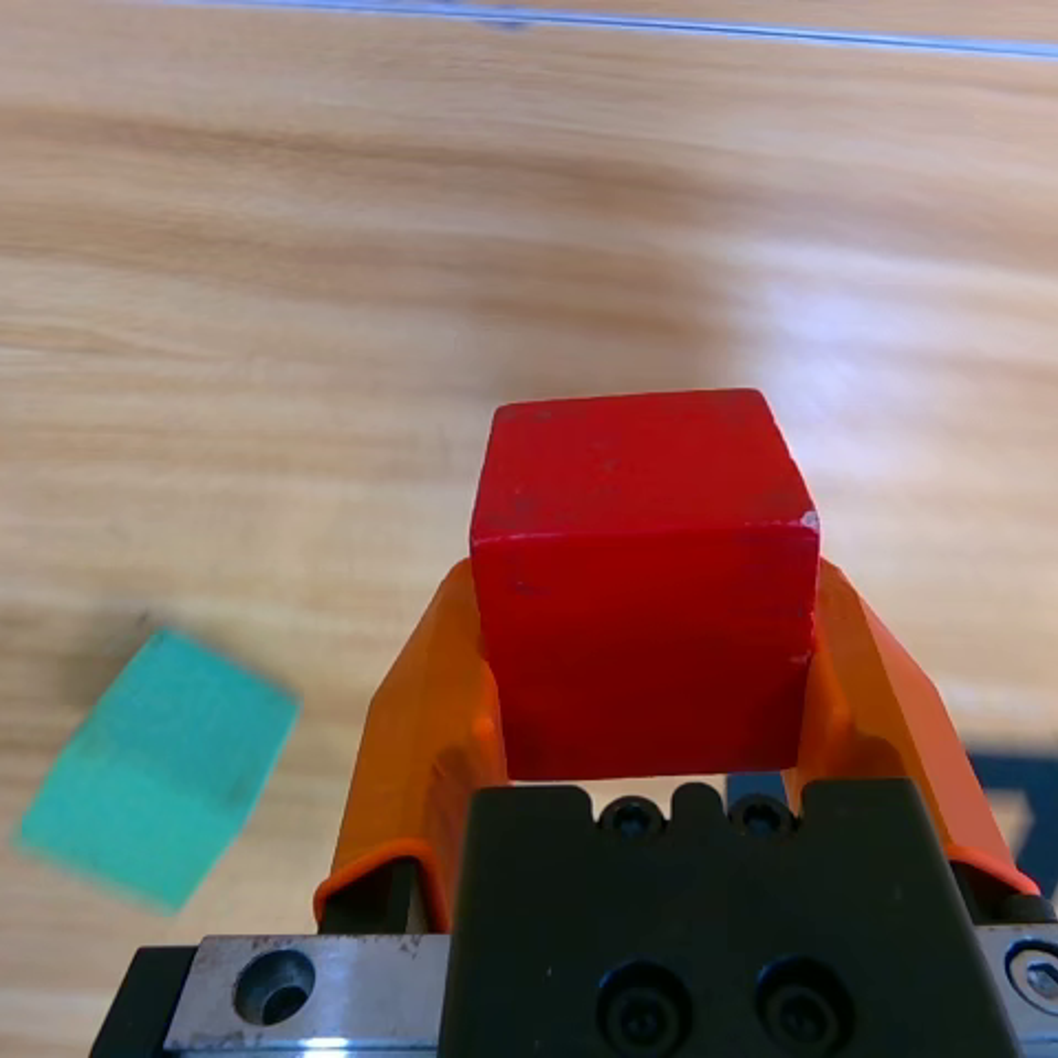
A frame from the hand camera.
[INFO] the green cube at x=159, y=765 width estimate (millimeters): 39
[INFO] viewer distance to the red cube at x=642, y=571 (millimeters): 105
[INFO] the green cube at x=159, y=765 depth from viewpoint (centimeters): 18.4
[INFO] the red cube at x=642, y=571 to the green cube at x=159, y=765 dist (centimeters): 13.3
